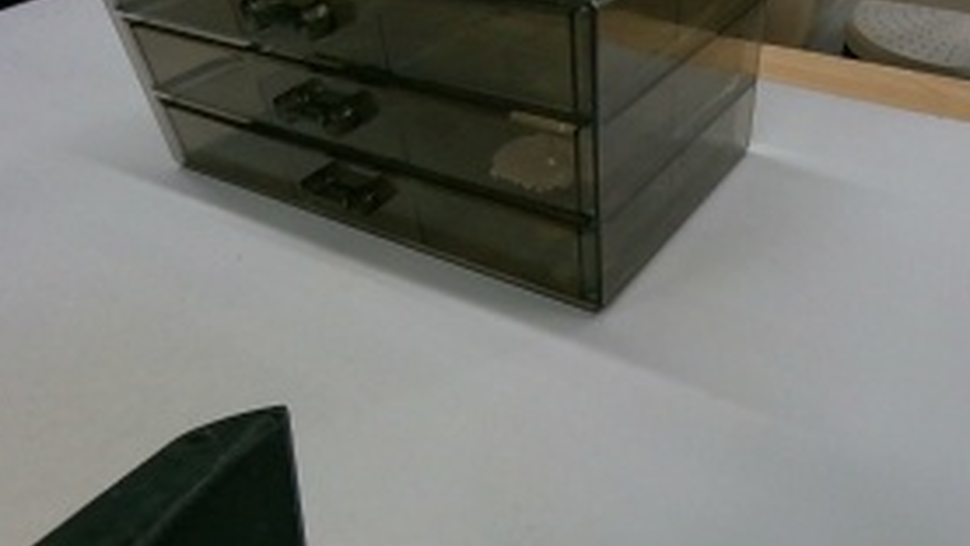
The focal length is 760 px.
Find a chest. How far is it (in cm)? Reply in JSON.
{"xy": [446, 103], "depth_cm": 24.4}
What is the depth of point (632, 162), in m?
0.244
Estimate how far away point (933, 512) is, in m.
0.203
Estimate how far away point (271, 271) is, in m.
0.295
